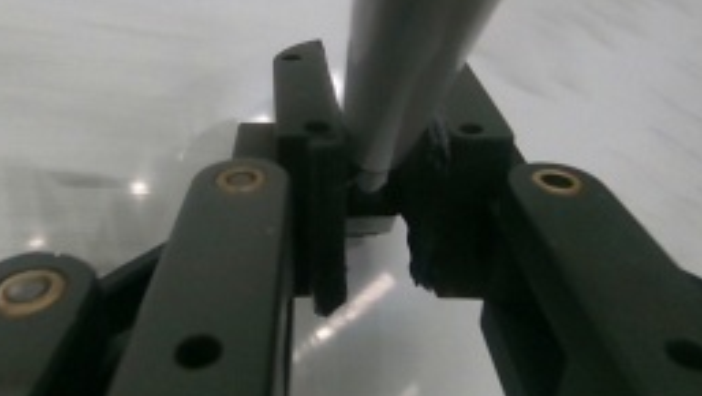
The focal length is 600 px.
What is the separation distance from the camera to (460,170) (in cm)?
8.6

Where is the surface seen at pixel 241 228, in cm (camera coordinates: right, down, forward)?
(-1.3, 0.3, 6.9)

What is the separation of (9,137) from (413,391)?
8.9 centimetres

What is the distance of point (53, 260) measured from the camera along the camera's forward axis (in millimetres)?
66

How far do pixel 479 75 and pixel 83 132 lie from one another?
94 millimetres

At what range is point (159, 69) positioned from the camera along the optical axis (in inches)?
4.31

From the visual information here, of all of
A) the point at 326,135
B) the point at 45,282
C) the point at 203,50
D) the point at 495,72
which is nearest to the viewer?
the point at 45,282

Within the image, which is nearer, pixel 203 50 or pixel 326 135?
pixel 326 135

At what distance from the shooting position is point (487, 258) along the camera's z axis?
9.1cm

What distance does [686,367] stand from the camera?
0.177 feet

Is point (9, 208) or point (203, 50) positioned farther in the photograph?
point (203, 50)

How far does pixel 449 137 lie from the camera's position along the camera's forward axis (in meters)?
0.09

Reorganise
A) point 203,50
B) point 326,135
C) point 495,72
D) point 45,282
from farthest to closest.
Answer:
point 495,72
point 203,50
point 326,135
point 45,282

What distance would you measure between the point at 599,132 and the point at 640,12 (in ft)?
0.17

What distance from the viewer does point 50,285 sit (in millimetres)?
62

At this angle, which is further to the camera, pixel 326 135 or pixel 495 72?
pixel 495 72

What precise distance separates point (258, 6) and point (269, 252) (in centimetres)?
7.3

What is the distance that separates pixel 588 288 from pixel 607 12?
14.5 cm

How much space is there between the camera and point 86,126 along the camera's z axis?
0.10 metres

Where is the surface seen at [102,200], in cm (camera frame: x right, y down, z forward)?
(-4.3, 0.0, 10.0)

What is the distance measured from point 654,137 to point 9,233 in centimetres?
16.8

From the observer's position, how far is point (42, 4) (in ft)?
0.33

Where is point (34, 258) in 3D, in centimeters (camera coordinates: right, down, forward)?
(-3.6, 0.7, 6.6)
